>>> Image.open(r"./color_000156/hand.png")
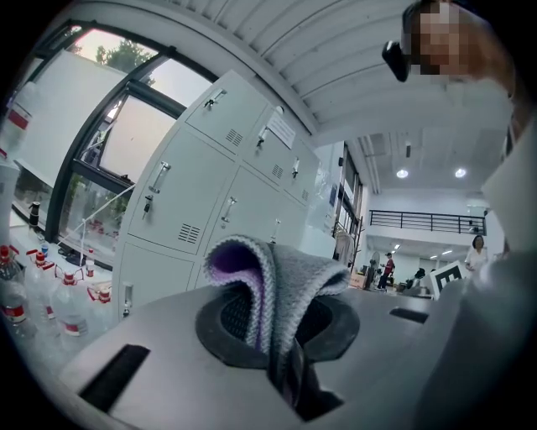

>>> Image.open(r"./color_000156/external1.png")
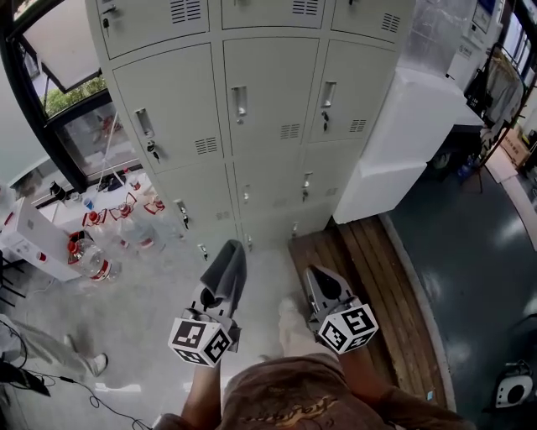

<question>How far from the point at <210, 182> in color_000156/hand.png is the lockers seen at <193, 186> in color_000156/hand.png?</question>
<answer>0.062 metres.</answer>
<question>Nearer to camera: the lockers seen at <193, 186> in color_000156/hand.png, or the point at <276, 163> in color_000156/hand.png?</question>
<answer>The lockers seen at <193, 186> in color_000156/hand.png.</answer>
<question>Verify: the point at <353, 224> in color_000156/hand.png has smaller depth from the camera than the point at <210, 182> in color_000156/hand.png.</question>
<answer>No.</answer>
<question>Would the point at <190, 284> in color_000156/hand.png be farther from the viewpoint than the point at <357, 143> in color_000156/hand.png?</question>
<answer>No.</answer>
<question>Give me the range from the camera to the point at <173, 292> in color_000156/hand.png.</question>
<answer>0.366 metres.</answer>
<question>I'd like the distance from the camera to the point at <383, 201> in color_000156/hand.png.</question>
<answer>4.833 metres.</answer>
